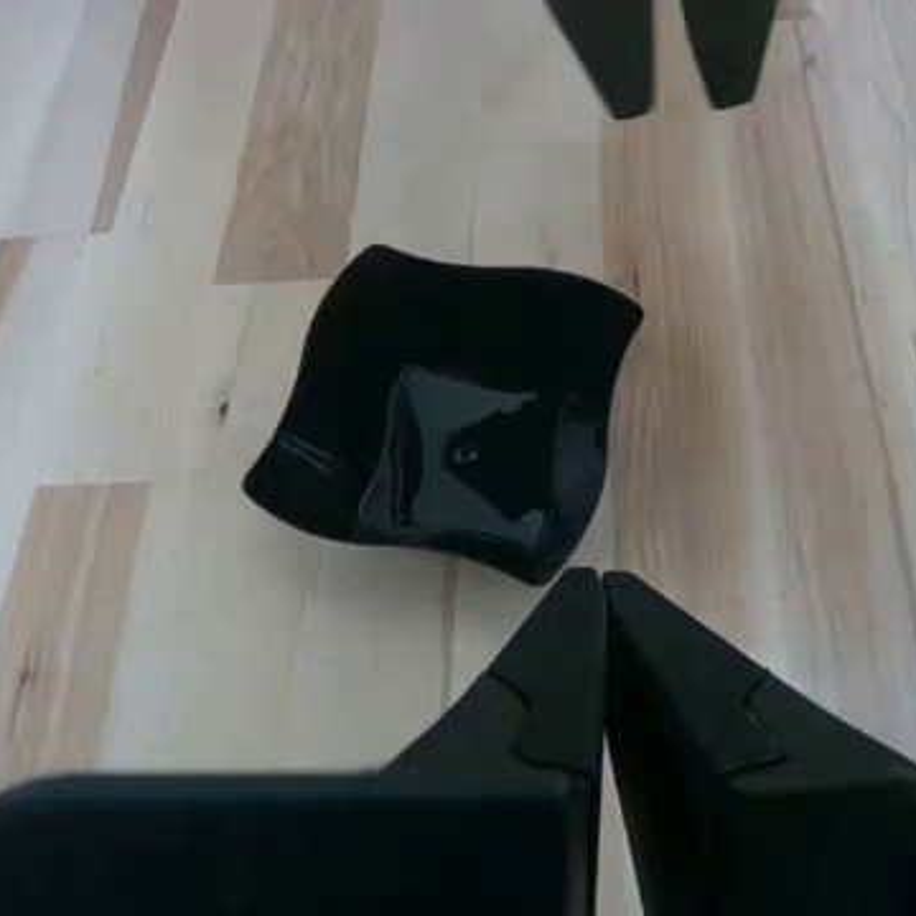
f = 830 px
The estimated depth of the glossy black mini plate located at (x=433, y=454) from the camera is 24.8 cm.
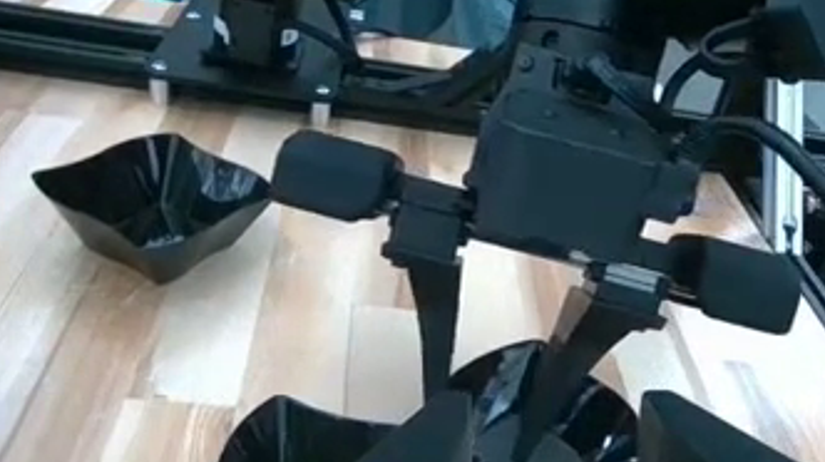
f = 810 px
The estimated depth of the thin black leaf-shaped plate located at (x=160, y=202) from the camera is 41.6 cm.
